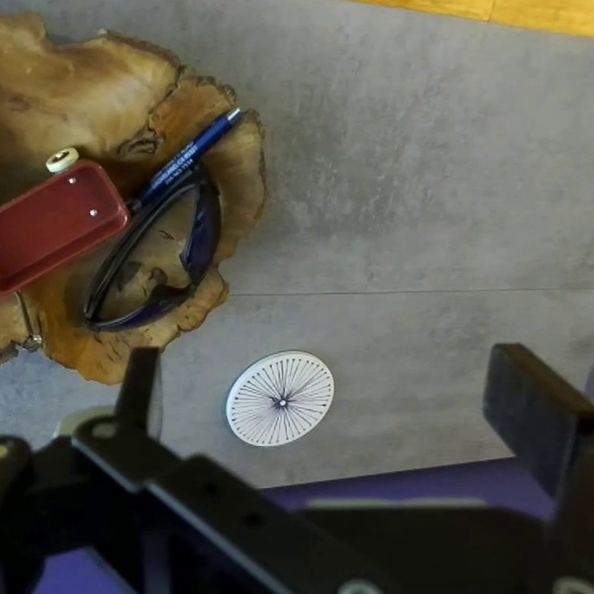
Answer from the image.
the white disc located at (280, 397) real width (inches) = 4.1
